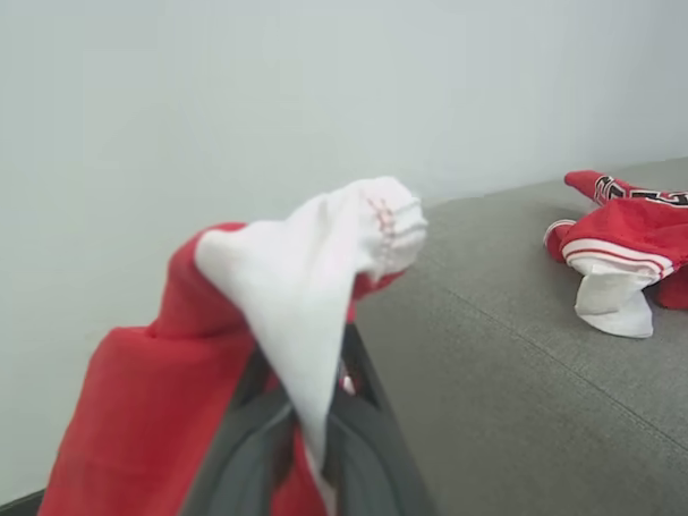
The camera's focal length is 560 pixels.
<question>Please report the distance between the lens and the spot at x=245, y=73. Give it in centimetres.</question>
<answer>Approximately 48.5 cm.</answer>
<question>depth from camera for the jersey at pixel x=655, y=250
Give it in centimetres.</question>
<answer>Approximately 43.7 cm.</answer>
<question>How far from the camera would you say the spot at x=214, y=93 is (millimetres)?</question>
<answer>The camera is 476 mm from the spot at x=214, y=93.</answer>
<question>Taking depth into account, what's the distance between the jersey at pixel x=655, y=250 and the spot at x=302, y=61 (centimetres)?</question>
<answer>Roughly 33.8 cm in a straight line.</answer>
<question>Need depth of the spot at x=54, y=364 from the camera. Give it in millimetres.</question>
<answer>It's roughly 503 mm from the lens.</answer>
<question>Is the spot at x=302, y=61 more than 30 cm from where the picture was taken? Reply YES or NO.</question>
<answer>YES</answer>
